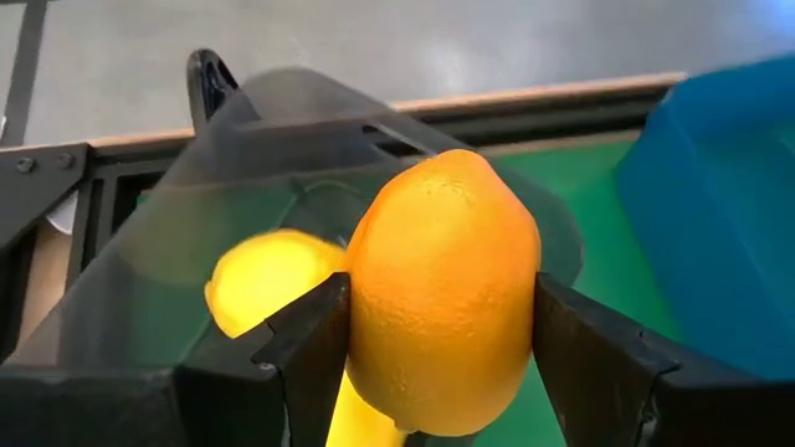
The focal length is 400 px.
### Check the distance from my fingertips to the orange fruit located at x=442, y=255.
About 19 mm straight-line.

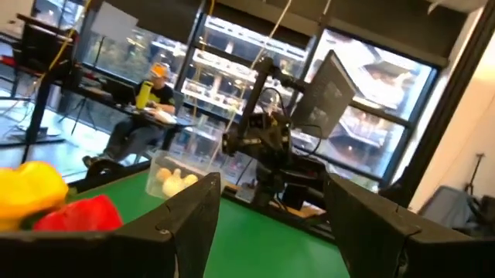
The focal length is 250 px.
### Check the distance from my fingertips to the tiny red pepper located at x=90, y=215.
About 225 mm straight-line.

